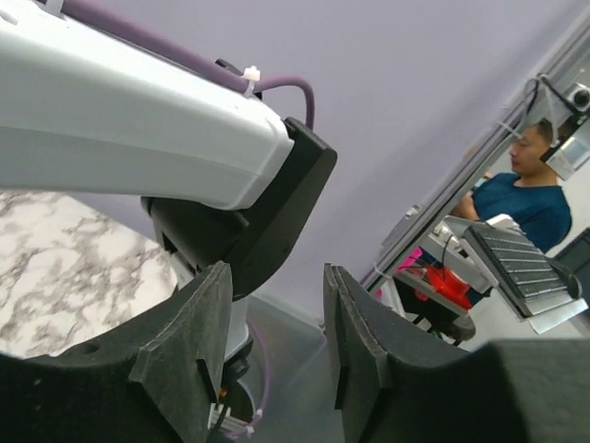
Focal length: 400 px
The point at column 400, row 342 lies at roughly 7.7cm from the camera.
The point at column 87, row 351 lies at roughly 7.1cm from the camera.
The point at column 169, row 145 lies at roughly 15.7cm from the camera.
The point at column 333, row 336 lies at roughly 12.7cm from the camera.
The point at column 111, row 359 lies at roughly 6.2cm from the camera.
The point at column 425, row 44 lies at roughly 60.3cm from the camera.
